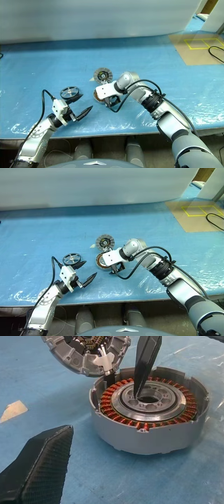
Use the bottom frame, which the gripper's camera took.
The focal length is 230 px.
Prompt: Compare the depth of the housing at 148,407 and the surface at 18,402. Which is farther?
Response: The surface at 18,402 is more distant.

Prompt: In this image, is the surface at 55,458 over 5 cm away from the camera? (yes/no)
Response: Yes

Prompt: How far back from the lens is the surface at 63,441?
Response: It's 9.2 cm away.

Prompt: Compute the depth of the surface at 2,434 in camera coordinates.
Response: That's 20.0 cm.

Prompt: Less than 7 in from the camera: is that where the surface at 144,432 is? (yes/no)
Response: Yes

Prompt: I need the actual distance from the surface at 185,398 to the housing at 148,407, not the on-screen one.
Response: Best guess: 3.3 cm.

